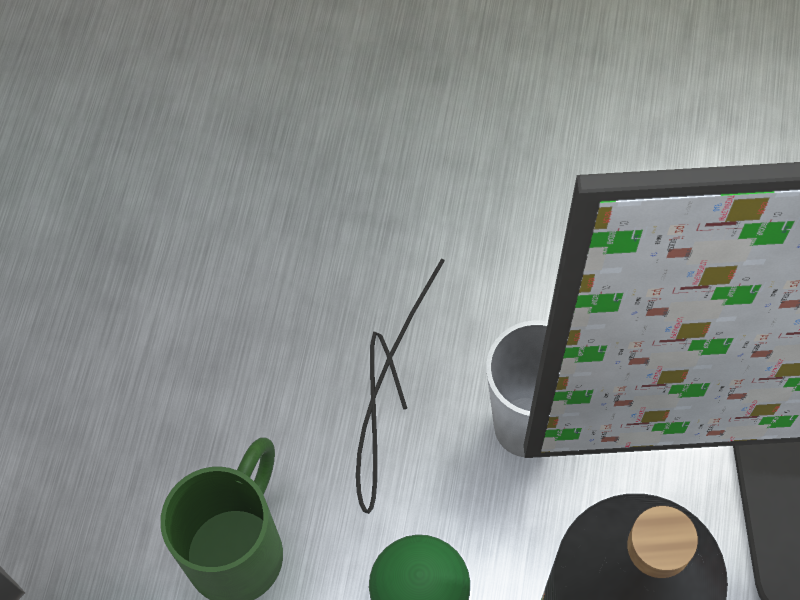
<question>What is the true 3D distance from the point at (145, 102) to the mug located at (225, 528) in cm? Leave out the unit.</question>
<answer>35.7</answer>
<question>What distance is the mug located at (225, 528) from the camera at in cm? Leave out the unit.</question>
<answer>95.8</answer>
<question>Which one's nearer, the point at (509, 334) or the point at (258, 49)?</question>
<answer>point at (509, 334)</answer>
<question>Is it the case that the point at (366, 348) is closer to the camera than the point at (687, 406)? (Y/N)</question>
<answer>N</answer>
